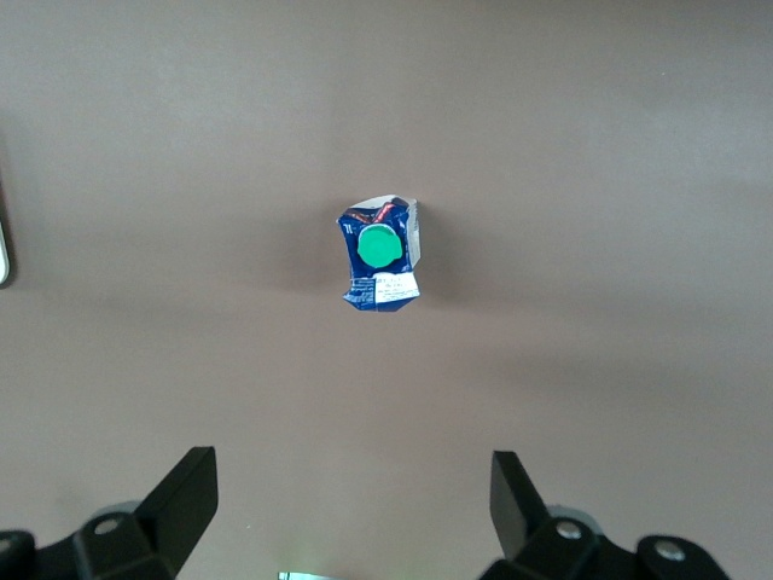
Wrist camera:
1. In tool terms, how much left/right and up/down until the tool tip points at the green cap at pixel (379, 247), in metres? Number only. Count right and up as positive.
0.005, 0.071
